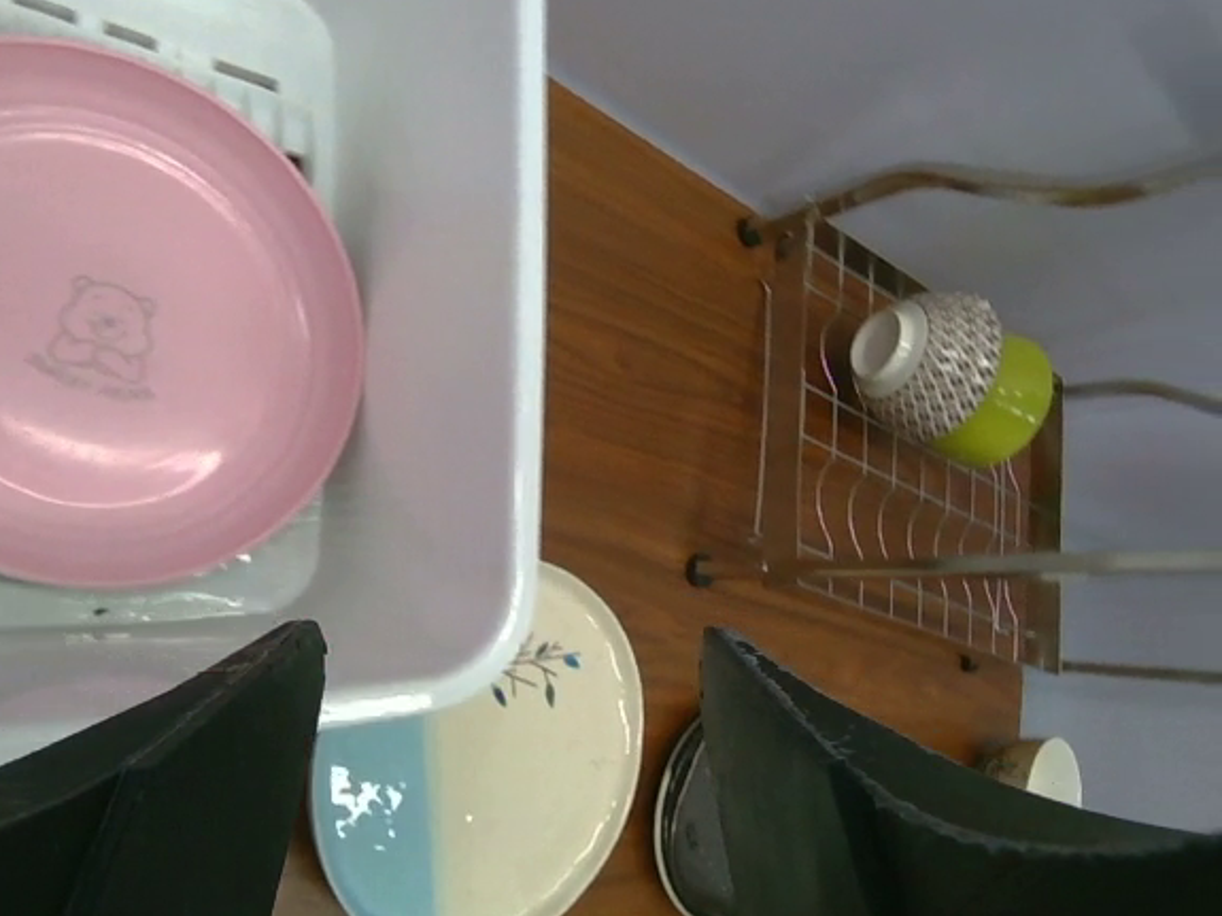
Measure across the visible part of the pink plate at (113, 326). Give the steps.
True size: about 19.8 cm
Edges: (112, 56), (112, 587)
Size in pixels = 587 - 56 = 531 px
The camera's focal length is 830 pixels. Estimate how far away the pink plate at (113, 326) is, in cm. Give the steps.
Distance from the camera = focal length * true size / size in pixels = 830 * 19.8 / 531 = 30.9 cm
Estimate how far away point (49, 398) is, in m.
0.310
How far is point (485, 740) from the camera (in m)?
0.435
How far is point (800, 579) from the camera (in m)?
0.511
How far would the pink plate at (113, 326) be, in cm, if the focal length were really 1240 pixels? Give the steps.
Distance from the camera = focal length * true size / size in pixels = 1240 * 19.8 / 531 = 46.2 cm
